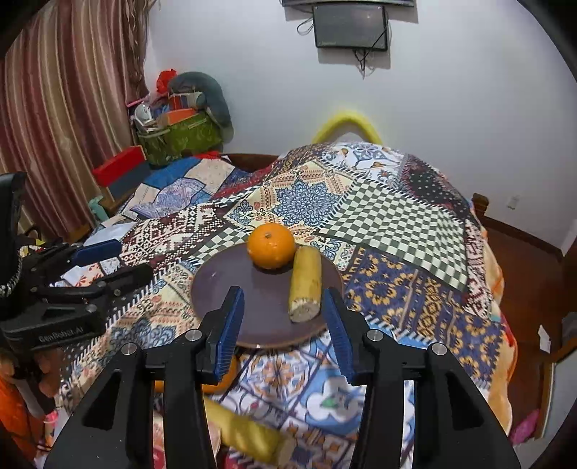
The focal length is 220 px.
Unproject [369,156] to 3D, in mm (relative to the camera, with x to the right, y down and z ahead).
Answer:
(213, -200, 486)

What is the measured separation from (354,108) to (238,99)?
2.629 ft

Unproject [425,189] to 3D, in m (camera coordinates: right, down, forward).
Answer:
(0.324, -0.112, 0.420)

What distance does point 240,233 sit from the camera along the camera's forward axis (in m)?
0.373

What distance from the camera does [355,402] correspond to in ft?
0.529

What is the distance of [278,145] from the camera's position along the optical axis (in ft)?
4.887

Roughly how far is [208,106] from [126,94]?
0.804 metres

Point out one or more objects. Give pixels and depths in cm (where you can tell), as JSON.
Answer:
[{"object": "orange", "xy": [271, 245], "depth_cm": 29.6}, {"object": "striped fabric curtain", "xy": [54, 108]}, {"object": "plate", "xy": [224, 288]}, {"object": "patchwork cloth", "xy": [396, 216], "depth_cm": 37.8}]

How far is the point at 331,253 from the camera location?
0.325 metres

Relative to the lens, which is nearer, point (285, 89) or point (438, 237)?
point (438, 237)

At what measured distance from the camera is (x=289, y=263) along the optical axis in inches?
12.71

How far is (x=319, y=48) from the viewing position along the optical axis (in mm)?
909

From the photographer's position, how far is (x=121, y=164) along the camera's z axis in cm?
83.5

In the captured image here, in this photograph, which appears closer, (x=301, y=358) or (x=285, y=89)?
(x=301, y=358)

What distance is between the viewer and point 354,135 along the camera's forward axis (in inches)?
47.14

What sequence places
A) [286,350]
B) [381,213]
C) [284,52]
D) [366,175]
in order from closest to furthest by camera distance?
[286,350] → [381,213] → [366,175] → [284,52]

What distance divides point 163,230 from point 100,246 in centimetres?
21.8

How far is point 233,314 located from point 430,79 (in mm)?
1365
